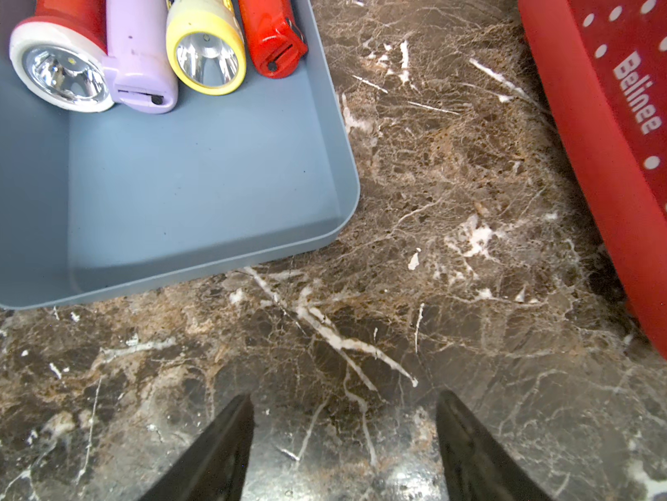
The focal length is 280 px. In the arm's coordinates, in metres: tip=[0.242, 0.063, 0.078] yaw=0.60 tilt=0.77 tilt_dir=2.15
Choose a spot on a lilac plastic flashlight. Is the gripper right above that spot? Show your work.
Lilac plastic flashlight: pixel (138, 72)
Going straight down, the gripper lands at: (342, 382)
Error right in the image: about -0.122 m
Error up in the image: about 0.160 m
Image right, in the arm's axes = (cos(yaw), sin(yaw)) = (cos(0.60), sin(0.60)) = (0.825, 0.565)
Image up, in the arm's axes = (-sin(yaw), cos(yaw)) = (-0.565, 0.825)
Move = error right * image right + error up * image up = -0.122 * (0.825, 0.565) + 0.160 * (-0.565, 0.825) = (-0.191, 0.063) m
New position = tip + move = (0.242, 0.063) + (-0.191, 0.063) = (0.051, 0.126) m
Distance to move = sqrt((-0.191)^2 + 0.063^2) = 0.201 m
Lined up (within 0.02 m)? 0.201 >= 0.02, so no
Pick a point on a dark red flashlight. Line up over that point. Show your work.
Dark red flashlight: pixel (274, 37)
Going straight down, the gripper lands at: (342, 382)
Error right in the image: about -0.047 m
Error up in the image: about 0.196 m
Image right, in the arm's axes = (cos(yaw), sin(yaw)) = (cos(0.60), sin(0.60)) = (0.825, 0.565)
Image up, in the arm's axes = (-sin(yaw), cos(yaw)) = (-0.565, 0.825)
Move = error right * image right + error up * image up = -0.047 * (0.825, 0.565) + 0.196 * (-0.565, 0.825) = (-0.150, 0.135) m
New position = tip + move = (0.242, 0.063) + (-0.150, 0.135) = (0.092, 0.198) m
Distance to move = sqrt((-0.150)^2 + 0.135^2) = 0.202 m
Already lined up (within 0.02 m)? 0.202 >= 0.02, so no
